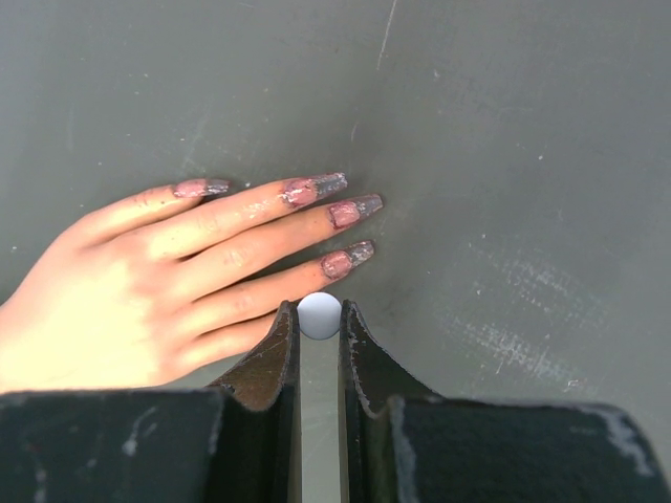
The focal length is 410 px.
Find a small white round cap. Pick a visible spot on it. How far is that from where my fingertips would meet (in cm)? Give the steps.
Where the fingertips would meet: pixel (325, 310), depth ~ 14.9 cm
Small white round cap: pixel (319, 315), depth ~ 13.1 cm
Forward = object depth - fingertip depth = 13.1 - 14.9 = -1.8 cm
Right of the fingertips ~ -0.1 cm
Down from the fingertips ~ -0.1 cm
Straight-line distance = sqrt(forward**2 + right**2 + down**2) = sqrt((-1.8)**2 + (-0.1)**2 + (-0.1)**2) = 1.8 cm
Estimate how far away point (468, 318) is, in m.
0.176
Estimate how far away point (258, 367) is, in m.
0.089
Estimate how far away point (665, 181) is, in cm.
15.7
